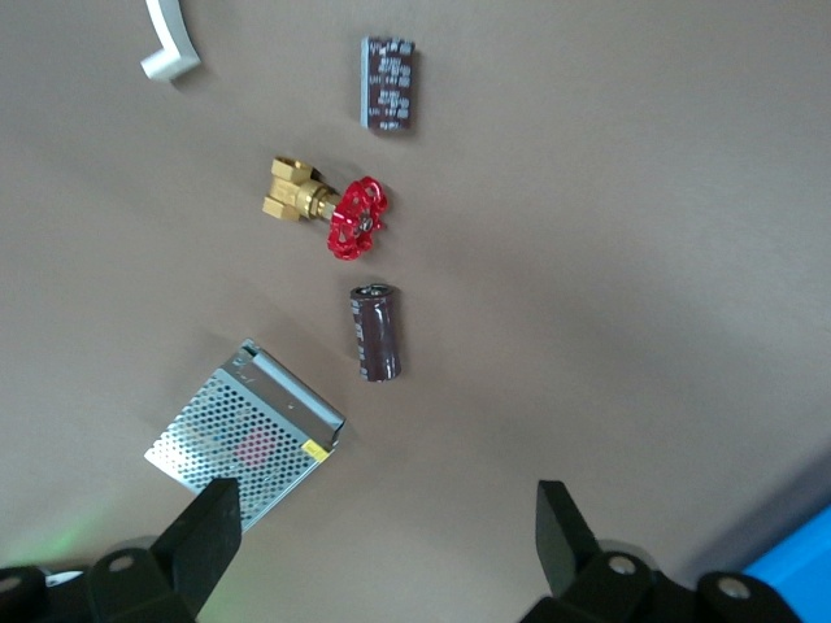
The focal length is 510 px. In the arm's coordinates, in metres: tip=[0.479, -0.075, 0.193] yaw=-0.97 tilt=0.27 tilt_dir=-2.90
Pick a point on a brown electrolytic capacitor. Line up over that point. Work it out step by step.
Brown electrolytic capacitor: at (373, 301)
Spot straight below the gripper: (432, 310)
Error right in the image ≈ -0.036 m
Error up in the image ≈ 0.013 m
Image right, in the arm's axes = (cos(yaw), sin(yaw)) = (cos(-0.97), sin(-0.97)) = (0.565, -0.825)
Image up, in the arm's axes = (-sin(yaw), cos(yaw)) = (0.825, 0.565)
Move = error right × image right + error up × image up = -0.036 × (0.565, -0.825) + 0.013 × (0.825, 0.565) = (-0.010, 0.037) m
New position = tip + move = (0.479, -0.075) + (-0.010, 0.037) = (0.469, -0.038) m
Length of the move = √((-0.010)² + 0.037²) = 0.038 m
Lined up already (within 0.02 m)? 0.038 ≥ 0.02, so no
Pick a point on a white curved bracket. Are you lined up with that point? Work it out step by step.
White curved bracket: at (177, 57)
Spot straight below the gripper: (432, 310)
Error right in the image ≈ -0.142 m
Error up in the image ≈ 0.159 m
Image right, in the arm's axes = (cos(yaw), sin(yaw)) = (cos(-0.97), sin(-0.97)) = (0.565, -0.825)
Image up, in the arm's axes = (-sin(yaw), cos(yaw)) = (0.825, 0.565)
Move = error right × image right + error up × image up = -0.142 × (0.565, -0.825) + 0.159 × (0.825, 0.565) = (0.051, 0.207) m
New position = tip + move = (0.479, -0.075) + (0.051, 0.207) = (0.530, 0.132) m
Length of the move = √(0.051² + 0.207²) = 0.213 m
Lined up (within 0.02 m)? 0.213 ≥ 0.02, so no
